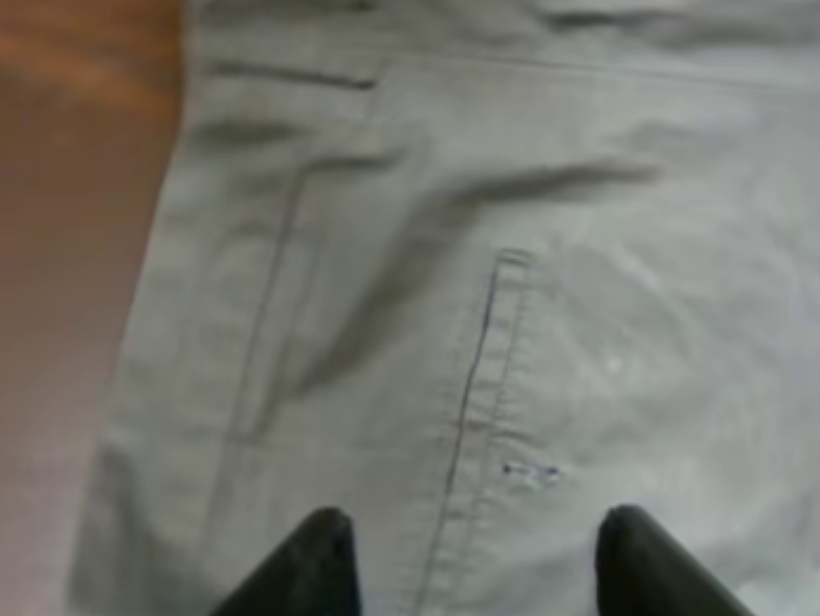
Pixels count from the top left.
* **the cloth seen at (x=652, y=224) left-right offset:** 5.9 cm to the right
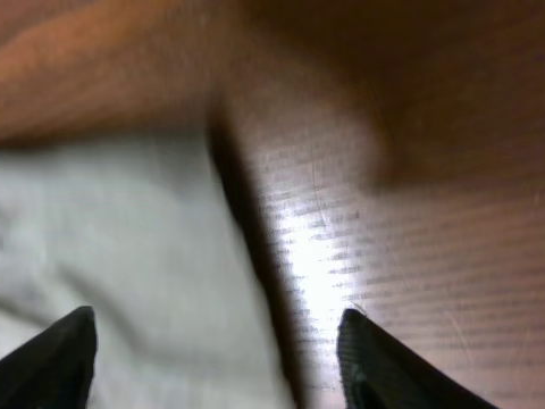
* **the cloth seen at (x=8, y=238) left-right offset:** 11.3 cm to the left
